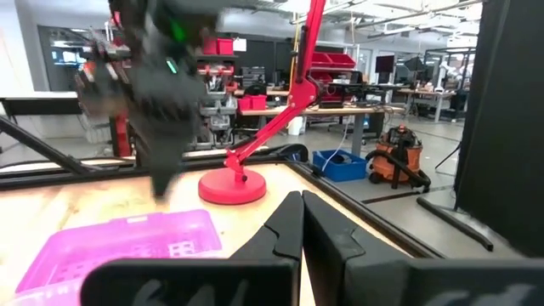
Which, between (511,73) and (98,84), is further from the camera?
(511,73)

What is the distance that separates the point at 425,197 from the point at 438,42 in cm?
395.1

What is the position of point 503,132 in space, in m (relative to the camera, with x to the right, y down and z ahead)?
(1.456, -0.138, 1.721)

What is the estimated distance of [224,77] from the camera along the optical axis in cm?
204.1

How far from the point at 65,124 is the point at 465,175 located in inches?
154.81

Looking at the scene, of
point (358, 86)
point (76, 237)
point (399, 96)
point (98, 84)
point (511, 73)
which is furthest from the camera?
point (399, 96)

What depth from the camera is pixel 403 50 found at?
16.072ft

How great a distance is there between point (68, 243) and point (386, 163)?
253.3cm

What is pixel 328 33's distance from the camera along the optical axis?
465.9 centimetres

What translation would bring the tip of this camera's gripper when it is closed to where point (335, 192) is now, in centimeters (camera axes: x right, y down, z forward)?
(11.8, 6.1, 45.9)

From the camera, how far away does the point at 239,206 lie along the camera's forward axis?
1.698 ft

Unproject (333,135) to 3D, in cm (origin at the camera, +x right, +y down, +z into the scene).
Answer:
(84.8, -25.9, 384.8)

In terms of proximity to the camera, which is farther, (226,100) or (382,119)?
(382,119)

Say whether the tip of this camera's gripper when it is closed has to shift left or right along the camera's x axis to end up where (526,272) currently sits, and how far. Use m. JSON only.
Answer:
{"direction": "right", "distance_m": 0.022}

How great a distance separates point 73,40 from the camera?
3902mm

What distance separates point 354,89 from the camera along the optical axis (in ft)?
11.180

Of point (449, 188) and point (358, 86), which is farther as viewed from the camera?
point (358, 86)

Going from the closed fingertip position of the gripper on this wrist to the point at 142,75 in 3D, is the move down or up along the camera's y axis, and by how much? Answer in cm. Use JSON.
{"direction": "up", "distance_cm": 8.4}

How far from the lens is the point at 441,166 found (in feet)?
9.970

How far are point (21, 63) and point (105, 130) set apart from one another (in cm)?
260.2

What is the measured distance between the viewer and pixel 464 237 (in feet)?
5.824

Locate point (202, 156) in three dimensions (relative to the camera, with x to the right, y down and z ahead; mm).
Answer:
(-188, 7, 741)

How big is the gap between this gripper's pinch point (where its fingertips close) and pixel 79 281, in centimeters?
31.3

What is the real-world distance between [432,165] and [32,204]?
11.083ft

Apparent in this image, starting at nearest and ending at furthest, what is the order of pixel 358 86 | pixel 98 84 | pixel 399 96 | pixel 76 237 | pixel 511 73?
pixel 98 84 < pixel 76 237 < pixel 511 73 < pixel 358 86 < pixel 399 96

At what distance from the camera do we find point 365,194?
2.350m

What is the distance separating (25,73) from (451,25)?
6.720 meters
